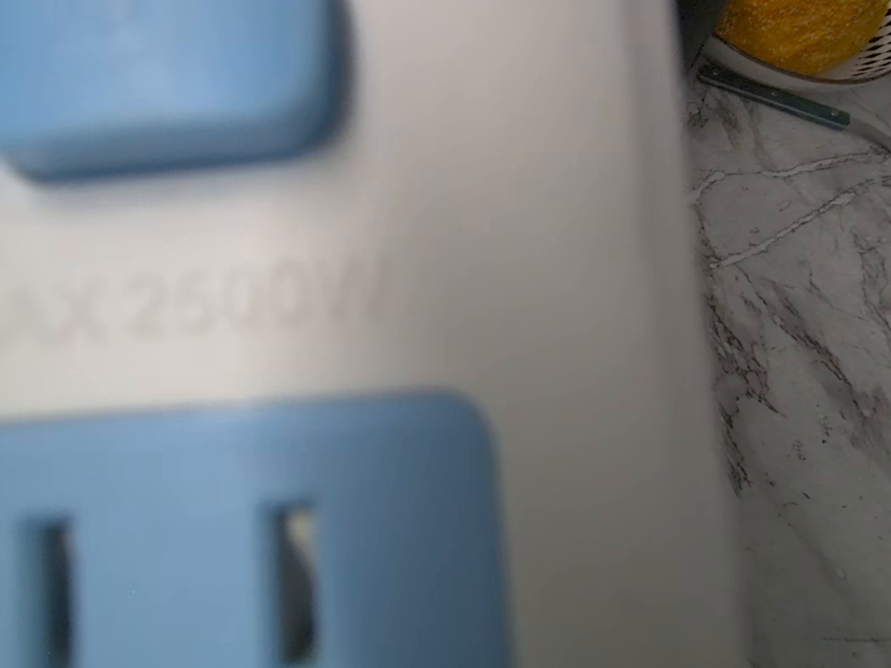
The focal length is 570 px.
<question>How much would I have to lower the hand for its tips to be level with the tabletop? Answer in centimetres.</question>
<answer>About 18.4 cm</answer>
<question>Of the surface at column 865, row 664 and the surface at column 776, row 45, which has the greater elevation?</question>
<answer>The surface at column 776, row 45</answer>
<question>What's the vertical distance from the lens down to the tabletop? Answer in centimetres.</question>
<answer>About 29.1 cm</answer>
